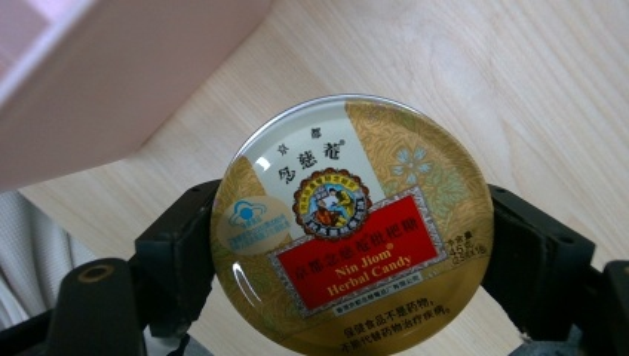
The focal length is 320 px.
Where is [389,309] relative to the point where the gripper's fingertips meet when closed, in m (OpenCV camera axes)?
(0.008, 0.024, -0.039)

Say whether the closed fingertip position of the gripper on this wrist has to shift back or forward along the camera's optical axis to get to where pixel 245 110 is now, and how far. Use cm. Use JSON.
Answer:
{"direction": "forward", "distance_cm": 9.0}

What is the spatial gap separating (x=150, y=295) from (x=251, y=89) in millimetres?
157

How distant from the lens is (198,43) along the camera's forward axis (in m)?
0.143

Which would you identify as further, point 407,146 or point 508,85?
point 508,85

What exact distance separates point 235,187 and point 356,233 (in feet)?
0.090

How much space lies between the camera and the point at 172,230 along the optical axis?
0.065 m

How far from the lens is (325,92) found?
0.202m

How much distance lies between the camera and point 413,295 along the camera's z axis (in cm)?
7.3

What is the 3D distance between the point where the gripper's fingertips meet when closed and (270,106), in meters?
0.109

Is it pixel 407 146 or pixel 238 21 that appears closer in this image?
pixel 407 146

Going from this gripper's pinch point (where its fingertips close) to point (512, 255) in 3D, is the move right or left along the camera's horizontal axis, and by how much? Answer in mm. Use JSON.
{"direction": "right", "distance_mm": 35}

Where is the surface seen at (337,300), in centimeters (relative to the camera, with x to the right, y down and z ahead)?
(0.5, 2.8, 7.3)

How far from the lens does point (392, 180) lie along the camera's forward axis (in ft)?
0.219

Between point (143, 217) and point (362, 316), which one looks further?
point (143, 217)

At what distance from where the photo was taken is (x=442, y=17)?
0.642 ft

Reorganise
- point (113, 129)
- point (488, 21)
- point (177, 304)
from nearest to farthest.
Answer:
point (177, 304) < point (113, 129) < point (488, 21)

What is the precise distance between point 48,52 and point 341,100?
7.0 centimetres

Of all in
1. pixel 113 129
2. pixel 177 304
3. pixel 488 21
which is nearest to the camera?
pixel 177 304

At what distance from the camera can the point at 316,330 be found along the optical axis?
0.245 ft

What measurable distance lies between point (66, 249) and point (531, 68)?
396mm

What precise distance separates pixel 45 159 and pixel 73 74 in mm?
45

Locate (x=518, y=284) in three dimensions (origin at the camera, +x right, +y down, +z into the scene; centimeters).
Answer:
(4.4, 2.3, 6.9)

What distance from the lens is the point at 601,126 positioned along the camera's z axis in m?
0.212

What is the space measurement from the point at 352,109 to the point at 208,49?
0.124 metres

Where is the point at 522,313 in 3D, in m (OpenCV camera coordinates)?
(0.044, 0.029, 0.067)

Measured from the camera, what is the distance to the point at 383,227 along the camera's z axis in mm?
69
